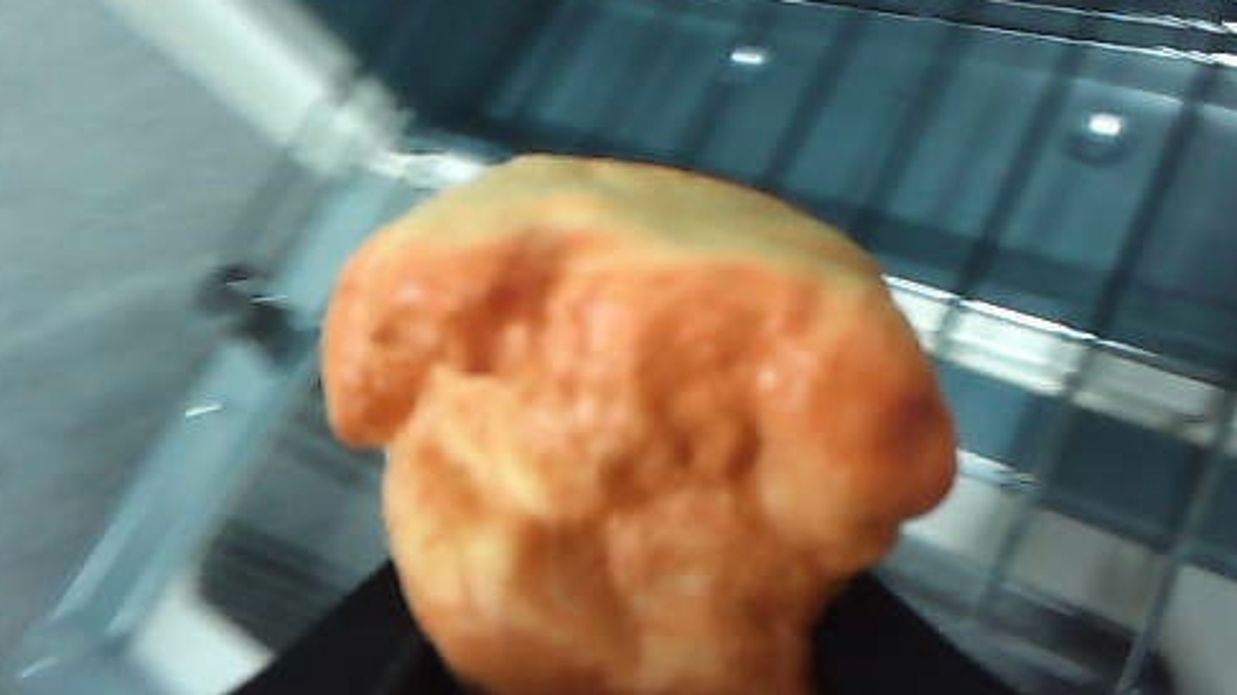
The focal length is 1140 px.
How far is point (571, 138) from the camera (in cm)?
34.6
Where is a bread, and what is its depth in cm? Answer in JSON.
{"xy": [647, 390], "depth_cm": 8.0}
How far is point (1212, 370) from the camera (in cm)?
24.0
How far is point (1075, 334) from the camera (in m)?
0.255
